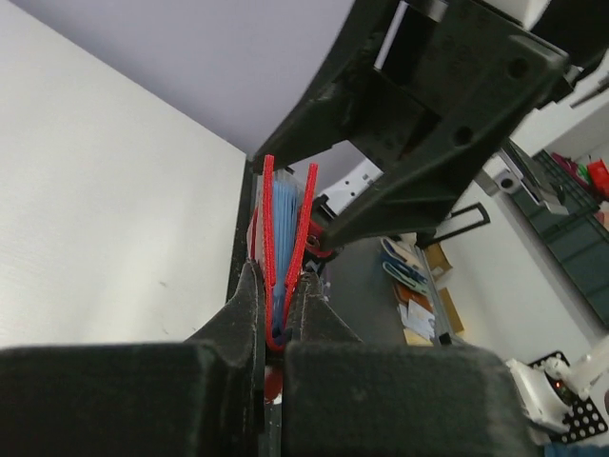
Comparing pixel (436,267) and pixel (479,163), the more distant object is pixel (436,267).
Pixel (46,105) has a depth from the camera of 0.499 m.
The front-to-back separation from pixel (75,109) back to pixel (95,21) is 0.097 m.
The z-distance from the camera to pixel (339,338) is 0.080 m.
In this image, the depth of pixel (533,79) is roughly 0.145 m.
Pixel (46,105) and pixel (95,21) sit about 0.227 m from each other.
